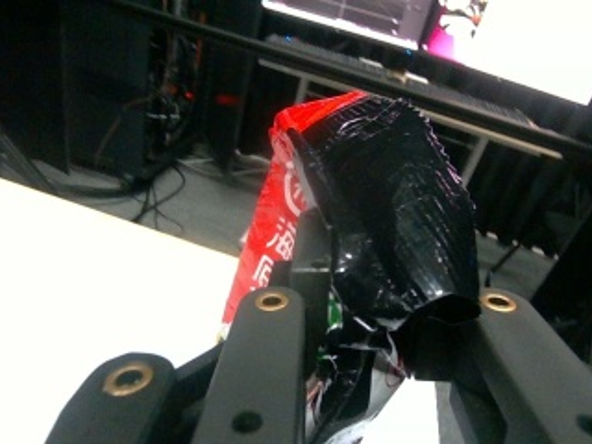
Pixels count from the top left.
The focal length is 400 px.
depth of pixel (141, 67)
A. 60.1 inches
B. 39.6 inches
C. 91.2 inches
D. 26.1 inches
A
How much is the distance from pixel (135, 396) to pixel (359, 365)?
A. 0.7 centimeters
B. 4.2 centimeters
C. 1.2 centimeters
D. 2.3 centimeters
B
